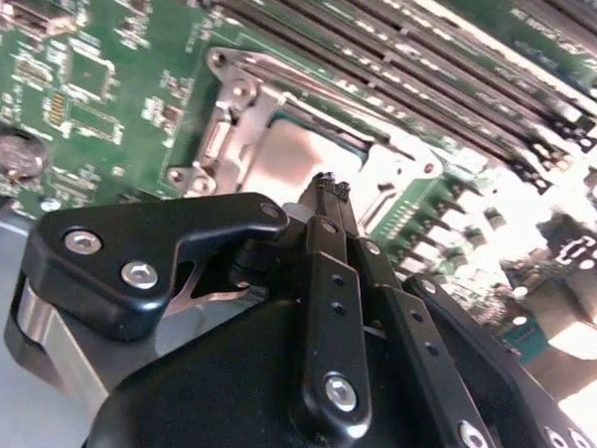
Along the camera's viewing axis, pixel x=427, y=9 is 12.8 centimetres out.
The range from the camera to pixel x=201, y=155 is 16.4 centimetres.
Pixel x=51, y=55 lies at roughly 15.0 centimetres from the camera.
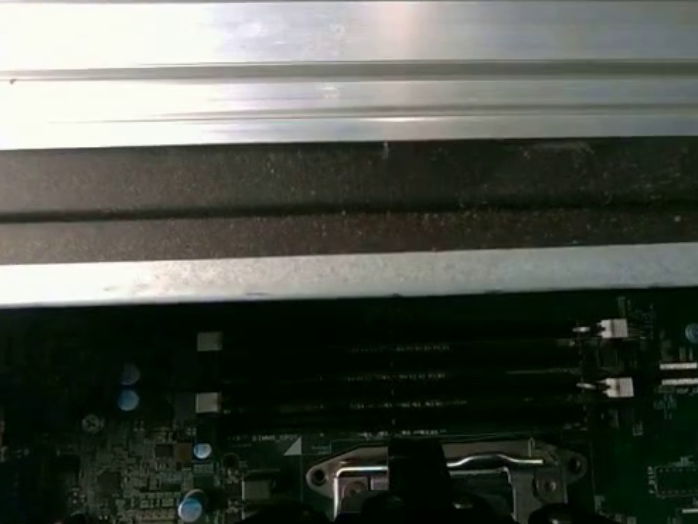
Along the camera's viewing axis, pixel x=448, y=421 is 20.6 centimetres out.
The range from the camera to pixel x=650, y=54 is 24.7 centimetres.
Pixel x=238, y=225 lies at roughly 6.7 centimetres from the camera.
